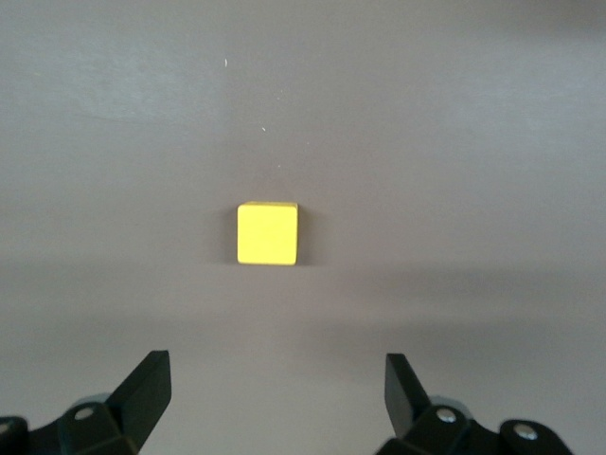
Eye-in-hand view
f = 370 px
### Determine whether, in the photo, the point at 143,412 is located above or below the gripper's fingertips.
Below

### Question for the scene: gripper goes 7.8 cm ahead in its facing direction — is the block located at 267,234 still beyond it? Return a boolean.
True

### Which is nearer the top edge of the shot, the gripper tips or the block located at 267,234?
The block located at 267,234

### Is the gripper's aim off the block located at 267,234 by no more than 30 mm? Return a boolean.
False

